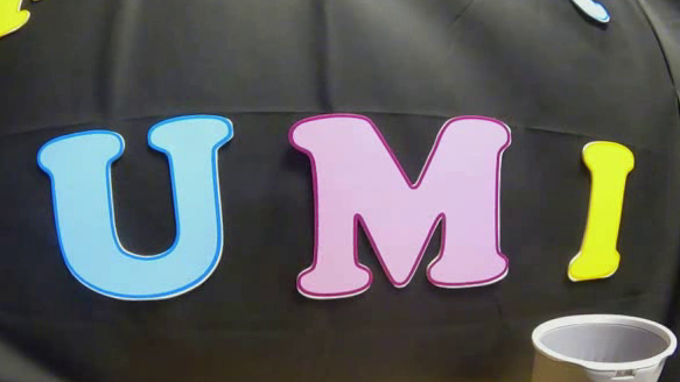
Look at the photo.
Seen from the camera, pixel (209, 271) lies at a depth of 50.4 cm.
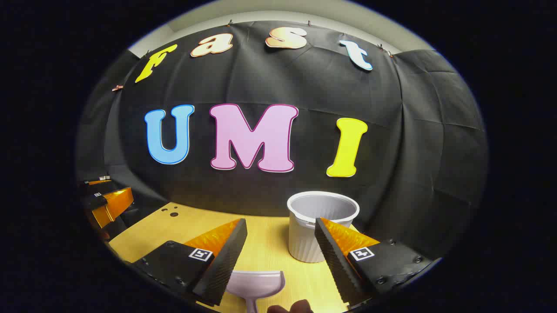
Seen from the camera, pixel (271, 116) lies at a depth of 55.4 cm.
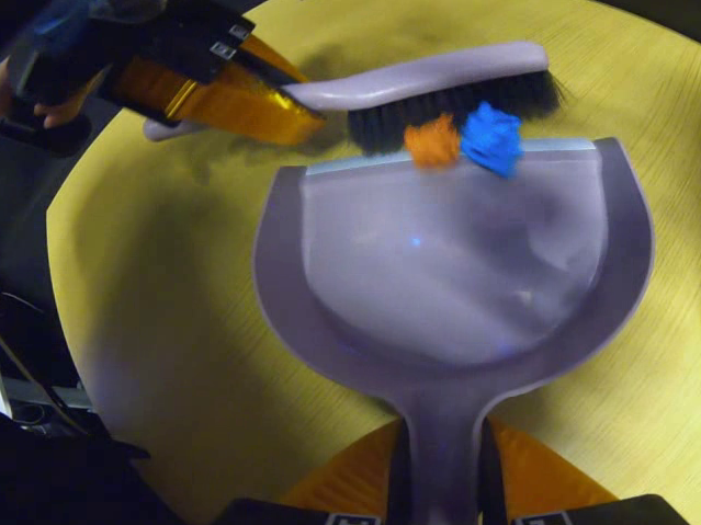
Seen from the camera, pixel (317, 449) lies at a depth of 18.2 cm.
